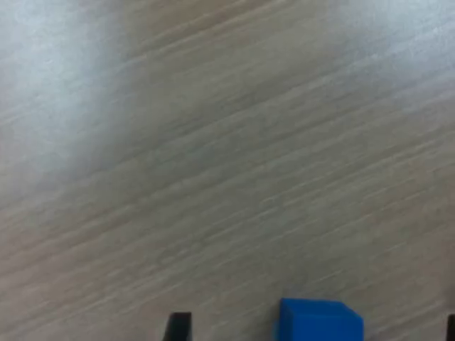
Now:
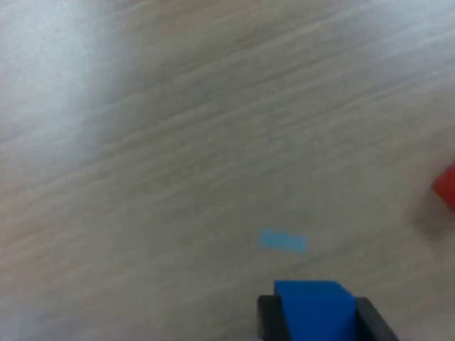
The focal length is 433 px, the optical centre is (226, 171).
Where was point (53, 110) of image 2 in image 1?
[34, 183]
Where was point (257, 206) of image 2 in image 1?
[267, 284]
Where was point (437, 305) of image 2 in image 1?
out of view
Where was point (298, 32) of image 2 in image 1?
[307, 88]
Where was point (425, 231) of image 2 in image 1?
out of view
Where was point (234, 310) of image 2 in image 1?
out of view
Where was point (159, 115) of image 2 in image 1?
[154, 184]
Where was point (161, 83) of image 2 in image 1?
[155, 148]
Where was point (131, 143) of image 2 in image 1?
[122, 217]
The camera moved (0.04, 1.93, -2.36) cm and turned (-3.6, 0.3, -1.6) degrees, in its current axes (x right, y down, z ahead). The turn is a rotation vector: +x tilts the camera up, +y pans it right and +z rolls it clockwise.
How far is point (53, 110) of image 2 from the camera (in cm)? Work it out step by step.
Match in image 1: (34, 183)
Lens distortion: small
Corrected for the turn = (34, 183) rotated by (3.6, -0.3, 1.6) degrees = (31, 150)
Parallax in y = 150 − 110 = 40 px
Pixels from centre = 150 − 171 = -21 px
Depth = (focal length × move down − pixels from centre × move ahead) ÷ parallax = (433 × 1.93 − (-21) × (-2.36)) ÷ 40 = (835.69 − 49.56) ÷ 40 = 786.13 ÷ 40 = 19.7 cm
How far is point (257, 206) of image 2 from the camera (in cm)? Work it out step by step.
Match in image 1: (267, 284)
Lens distortion: small
Corrected for the turn = (267, 284) rotated by (3.6, -0.3, 1.6) degrees = (261, 256)
Parallax in y = 256 − 206 = 50 px
Pixels from centre = 256 − 171 = 85 px
Depth = (focal length × move down − pixels from centre × move ahead) ÷ parallax = (433 × 1.93 − 85 × (-2.36)) ÷ 50 = (835.69 − (-200.6)) ÷ 50 = 1036.29 ÷ 50 = 20.7 cm
